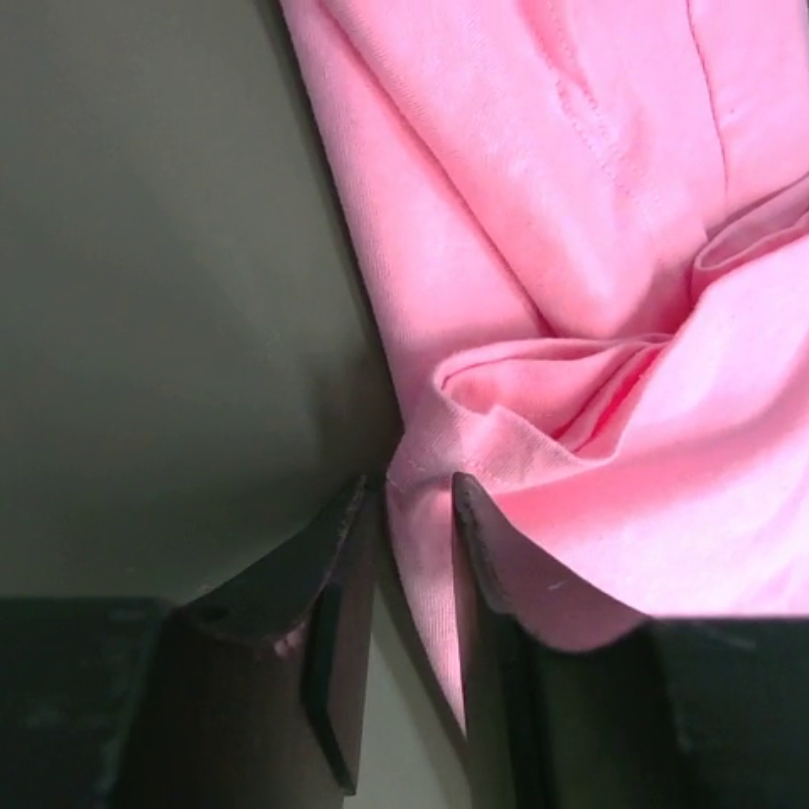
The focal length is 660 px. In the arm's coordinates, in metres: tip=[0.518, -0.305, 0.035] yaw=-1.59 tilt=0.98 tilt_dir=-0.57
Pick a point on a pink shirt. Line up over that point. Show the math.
Pink shirt: at (653, 455)
Where the gripper would land: (412, 490)
Gap right in the picture ~ 0.080 m
Gap up in the picture ~ 0.002 m
Picture right, in the arm's axes = (cos(yaw), sin(yaw)) = (cos(-1.59), sin(-1.59)) = (-0.019, -1.000)
Picture up, in the arm's axes = (-sin(yaw), cos(yaw)) = (1.000, -0.019)
Move = gap right * picture right + gap up * picture up = 0.080 * (-0.019, -1.000) + 0.002 * (1.000, -0.019) = (0.000, -0.080) m
Target = tip + move = (0.518, -0.305) + (0.000, -0.080) = (0.518, -0.385) m
Length of the move = sqrt(0.000**2 + (-0.080)**2) = 0.080 m
Lined up before the move (within 0.02 m)? 0.080 >= 0.02, so no
